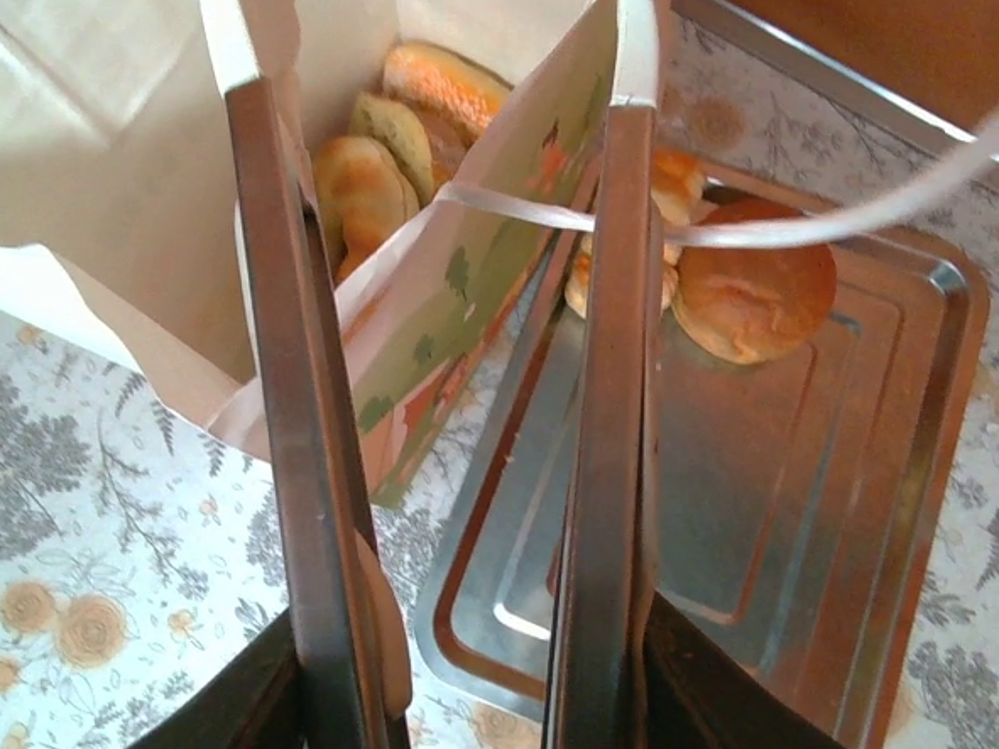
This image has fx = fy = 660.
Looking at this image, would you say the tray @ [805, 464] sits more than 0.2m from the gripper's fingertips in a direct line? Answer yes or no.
Yes.
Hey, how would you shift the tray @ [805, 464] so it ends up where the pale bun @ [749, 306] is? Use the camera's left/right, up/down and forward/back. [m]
0.045m left / 0.089m up / 0.026m back.
